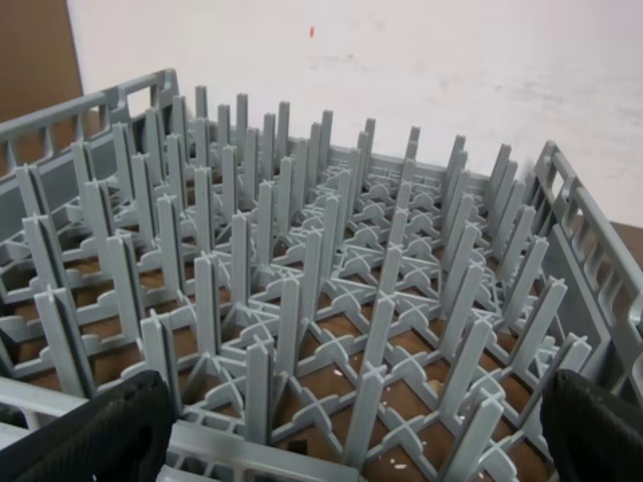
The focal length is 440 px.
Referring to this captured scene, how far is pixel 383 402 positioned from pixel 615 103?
0.460 metres

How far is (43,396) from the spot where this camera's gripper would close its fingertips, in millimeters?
142

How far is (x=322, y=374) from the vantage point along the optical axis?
0.963ft

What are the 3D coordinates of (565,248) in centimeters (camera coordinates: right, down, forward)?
(21.5, 0.6, 36.7)

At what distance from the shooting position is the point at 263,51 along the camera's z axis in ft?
1.893

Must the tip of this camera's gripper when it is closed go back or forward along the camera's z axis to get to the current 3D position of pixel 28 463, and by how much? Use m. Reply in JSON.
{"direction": "back", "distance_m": 0.032}

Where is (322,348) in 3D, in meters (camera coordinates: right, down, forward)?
(0.001, 0.072, 0.293)

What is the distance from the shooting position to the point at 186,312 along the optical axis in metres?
0.312

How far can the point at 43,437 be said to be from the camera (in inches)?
2.71

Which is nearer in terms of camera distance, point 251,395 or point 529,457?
point 251,395

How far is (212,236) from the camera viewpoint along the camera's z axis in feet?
1.260

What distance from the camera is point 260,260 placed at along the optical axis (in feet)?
1.222

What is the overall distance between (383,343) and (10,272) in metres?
0.284

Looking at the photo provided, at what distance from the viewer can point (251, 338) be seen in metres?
0.302

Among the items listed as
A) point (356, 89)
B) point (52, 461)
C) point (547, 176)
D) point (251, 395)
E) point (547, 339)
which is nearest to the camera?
point (52, 461)

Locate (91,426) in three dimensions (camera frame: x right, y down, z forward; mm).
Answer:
(-38, 31, 75)

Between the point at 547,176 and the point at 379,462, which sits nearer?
the point at 379,462

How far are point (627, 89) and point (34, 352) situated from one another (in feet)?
2.061

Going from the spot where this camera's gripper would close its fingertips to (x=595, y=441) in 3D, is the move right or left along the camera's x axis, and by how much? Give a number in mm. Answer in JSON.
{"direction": "right", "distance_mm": 40}

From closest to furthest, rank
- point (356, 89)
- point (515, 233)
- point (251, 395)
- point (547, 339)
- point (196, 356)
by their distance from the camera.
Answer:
point (251, 395) → point (196, 356) → point (547, 339) → point (515, 233) → point (356, 89)

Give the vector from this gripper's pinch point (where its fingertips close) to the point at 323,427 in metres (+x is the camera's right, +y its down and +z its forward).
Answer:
(-0.004, 0.073, 0.154)

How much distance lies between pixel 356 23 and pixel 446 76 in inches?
5.05

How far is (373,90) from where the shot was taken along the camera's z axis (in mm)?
562

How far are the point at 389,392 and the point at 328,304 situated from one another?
91 millimetres

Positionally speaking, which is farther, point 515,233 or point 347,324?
point 515,233

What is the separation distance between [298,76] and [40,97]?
352 mm

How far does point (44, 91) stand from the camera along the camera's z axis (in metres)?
0.618
